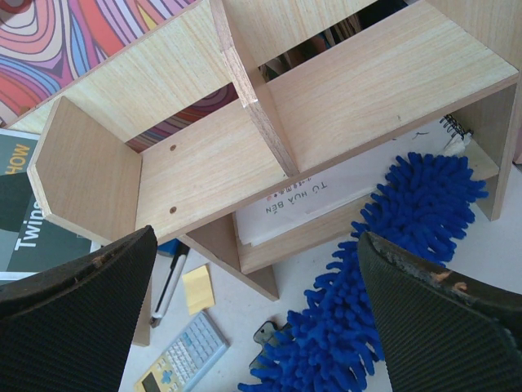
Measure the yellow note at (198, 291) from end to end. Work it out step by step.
True span ≈ 7.2 cm
Endpoints: (194, 270), (202, 309)
Span in the image = √((202 − 194)² + (309 − 270)²) = 40 px
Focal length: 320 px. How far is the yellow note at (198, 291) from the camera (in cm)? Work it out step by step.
Distance from the camera = focal length × true span ÷ span in the image = 320 × 7.2 ÷ 40 = 57.6 cm
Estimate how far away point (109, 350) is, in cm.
10.5
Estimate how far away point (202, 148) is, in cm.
36.5
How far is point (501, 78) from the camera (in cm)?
24.3
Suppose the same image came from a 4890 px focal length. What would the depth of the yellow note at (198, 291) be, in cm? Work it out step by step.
Distance from the camera = focal length × true span ÷ span in the image = 4890 × 7.2 ÷ 40 = 880.2 cm
